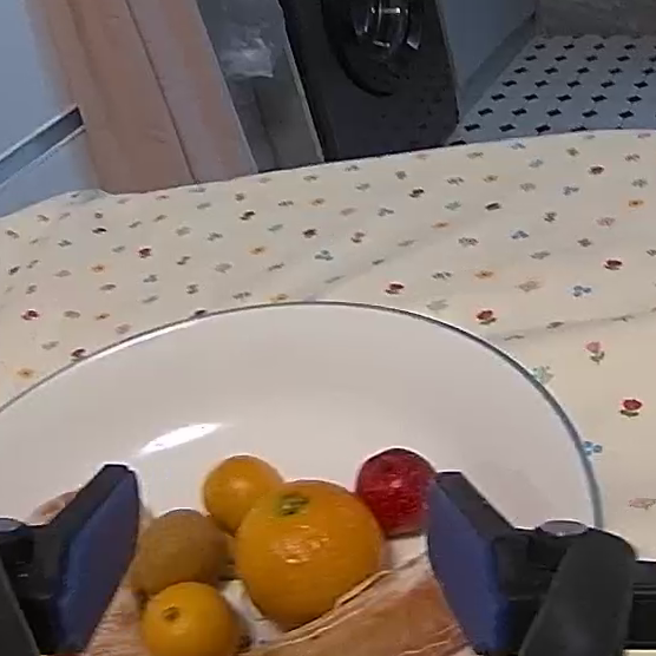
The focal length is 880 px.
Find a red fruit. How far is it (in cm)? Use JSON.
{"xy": [397, 491], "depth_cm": 23.2}
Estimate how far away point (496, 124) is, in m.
2.184
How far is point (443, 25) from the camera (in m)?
2.127
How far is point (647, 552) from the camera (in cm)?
20.7
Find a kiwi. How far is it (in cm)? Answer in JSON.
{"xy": [178, 550], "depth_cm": 23.5}
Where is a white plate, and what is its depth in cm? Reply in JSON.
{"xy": [513, 393], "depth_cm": 23.5}
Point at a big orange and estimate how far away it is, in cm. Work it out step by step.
Pixel: (308, 550)
Edge pixels: (245, 591), (362, 502)
Size in pixels = sqrt((362 - 245)^2 + (591 - 502)^2) = 147 px
True size ≈ 3.8 cm
Distance from the camera = focal length * true size / size in pixels = 880 * 3.8 / 147 = 22.7 cm
